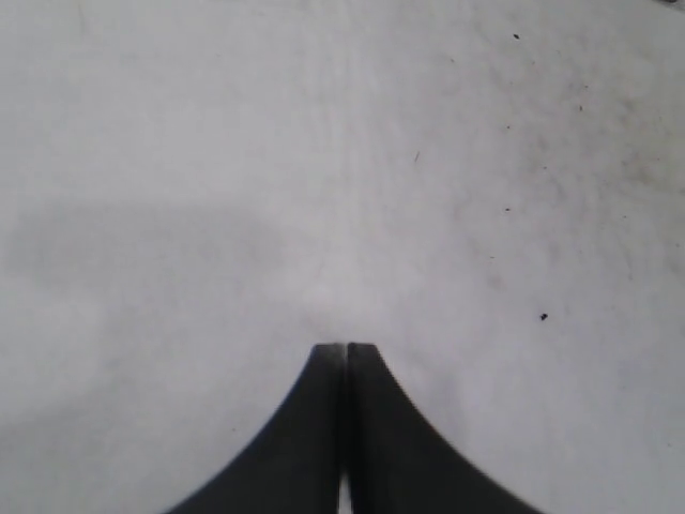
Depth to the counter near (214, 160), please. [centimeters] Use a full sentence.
The range from the camera to the counter near (214, 160) is 20.5 centimetres.
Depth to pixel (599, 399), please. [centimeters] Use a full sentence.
The range from the camera to pixel (599, 399) is 23.2 centimetres.
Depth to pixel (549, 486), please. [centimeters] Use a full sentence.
The range from the camera to pixel (549, 486) is 20.7 centimetres.
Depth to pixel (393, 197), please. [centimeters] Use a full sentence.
The range from the camera to pixel (393, 197) is 23.2 centimetres.
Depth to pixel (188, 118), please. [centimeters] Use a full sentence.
The range from the camera to pixel (188, 118) is 20.8 centimetres.
